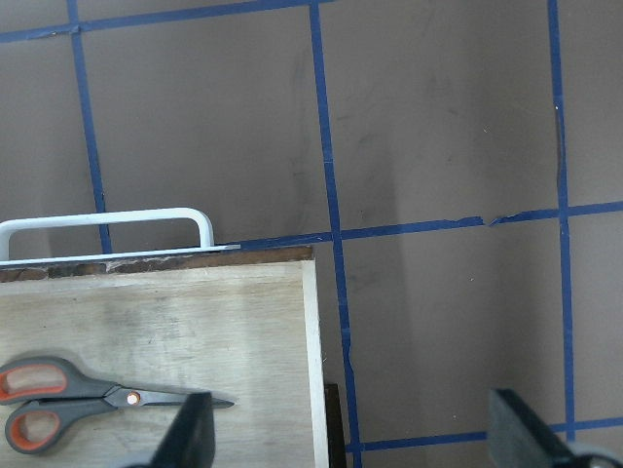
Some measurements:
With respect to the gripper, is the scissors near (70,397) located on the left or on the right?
left
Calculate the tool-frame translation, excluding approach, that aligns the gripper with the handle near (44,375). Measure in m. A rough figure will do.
0.23 meters left; 0.07 meters down
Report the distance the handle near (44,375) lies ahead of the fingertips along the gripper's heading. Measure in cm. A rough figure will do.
20 centimeters
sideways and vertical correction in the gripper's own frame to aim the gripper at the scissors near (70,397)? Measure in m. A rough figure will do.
0.21 meters left; 0.09 meters down
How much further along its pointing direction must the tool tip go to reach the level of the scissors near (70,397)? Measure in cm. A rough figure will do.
19 centimeters
